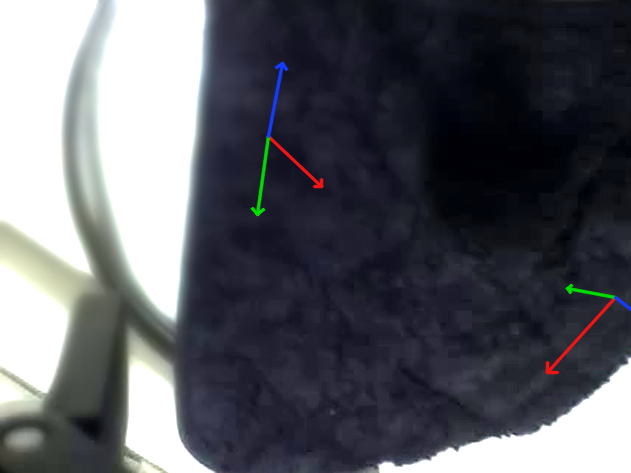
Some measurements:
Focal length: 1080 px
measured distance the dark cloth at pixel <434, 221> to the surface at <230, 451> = 9 cm
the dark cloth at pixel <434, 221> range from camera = 27 cm
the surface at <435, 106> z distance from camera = 26 cm
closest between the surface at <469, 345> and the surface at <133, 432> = The surface at <469, 345>
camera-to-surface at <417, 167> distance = 27 cm
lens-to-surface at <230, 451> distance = 31 cm
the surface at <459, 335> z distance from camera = 29 cm
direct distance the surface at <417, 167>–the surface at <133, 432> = 16 cm
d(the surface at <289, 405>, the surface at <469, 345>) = 5 cm
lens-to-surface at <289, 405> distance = 30 cm
